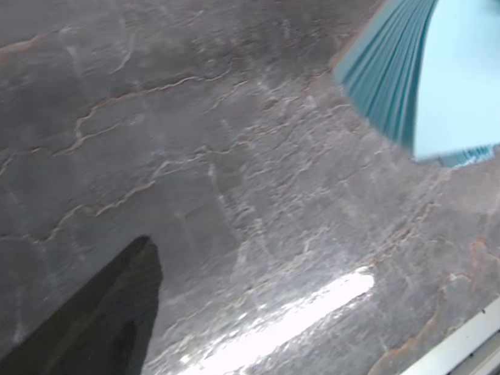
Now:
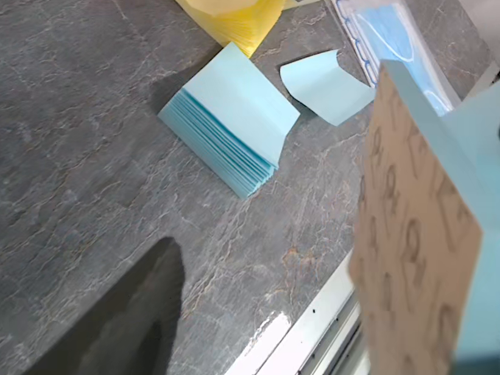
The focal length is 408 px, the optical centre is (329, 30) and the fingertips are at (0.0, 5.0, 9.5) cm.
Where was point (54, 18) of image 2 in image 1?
out of view
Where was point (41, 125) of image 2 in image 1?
[298, 27]
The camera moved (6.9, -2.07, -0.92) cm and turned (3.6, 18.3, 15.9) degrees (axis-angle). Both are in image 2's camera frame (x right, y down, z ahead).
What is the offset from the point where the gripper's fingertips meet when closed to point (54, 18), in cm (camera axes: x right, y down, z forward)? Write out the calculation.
Match in image 1: out of view, so can't triangulate
Depth by eye ≈ 24.3 cm
Right of the camera = (x − centre x) × depth / focal length = (54 − 329) × 24.3 / 408 = -16.4 cm
Down from the camera = (y − centre y) × depth / focal length = (18 − 30) × 24.3 / 408 = -0.7 cm
Offset = (right, down, depth) − fingertips = (-16.4, -0.7, 24.3) − (0.0, 5.0, 9.5) = (-16.4, -5.7, 14.8) cm
Is that point where the fingertips would close? no
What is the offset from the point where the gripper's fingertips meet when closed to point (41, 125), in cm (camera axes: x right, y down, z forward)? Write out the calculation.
Match in image 1: (298, 27)
Lens distortion: small
Corrected for the turn = (298, 27) rotated by (-3.6, -18.3, -15.9) degrees = (164, 82)
Parallax in x = 164 − 41 = 123 px
Pixels from centre = 164 − 329 = -165 px
Depth = (focal length × move right − pixels from centre × move ahead) / parallax = (408 × 6.9 − (-165) × (-0.92)) / 123 = (2815.2 − 151.8) / 123 = 2663.4 / 123 = 21.7 cm
Right of the camera ≈ -15.4 cm
Down from the camera ≈ 4.8 cm
Offset = (right, down, depth) − fingertips = (-15.4, 4.8, 21.7) − (0.0, 5.0, 9.5) = (-15.4, -0.2, 12.2) cm
Is that point where the fingertips would close? no
